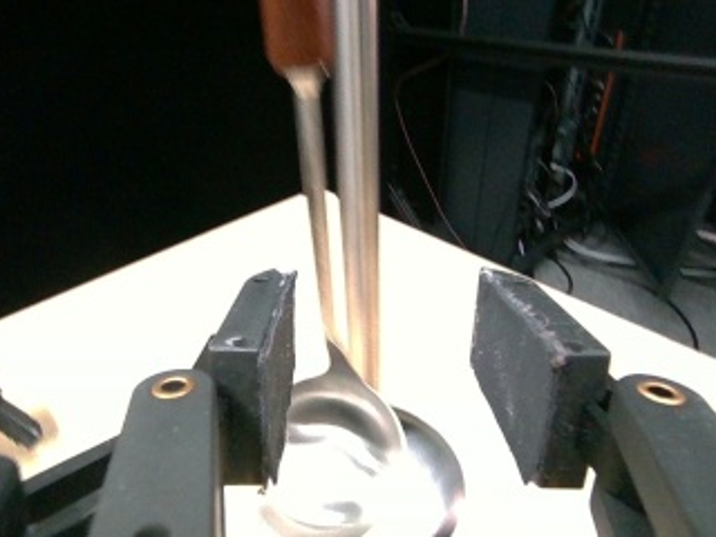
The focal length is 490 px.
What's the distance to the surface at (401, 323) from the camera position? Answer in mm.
approximately 466 mm
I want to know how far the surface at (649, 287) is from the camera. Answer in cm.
approximately 170.2 cm
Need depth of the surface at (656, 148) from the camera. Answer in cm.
approximately 155.6 cm
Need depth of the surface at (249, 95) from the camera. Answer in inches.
approximately 45.2 in
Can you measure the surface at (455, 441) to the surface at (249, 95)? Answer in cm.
approximately 101.4 cm
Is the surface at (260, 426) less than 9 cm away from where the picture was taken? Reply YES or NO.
YES
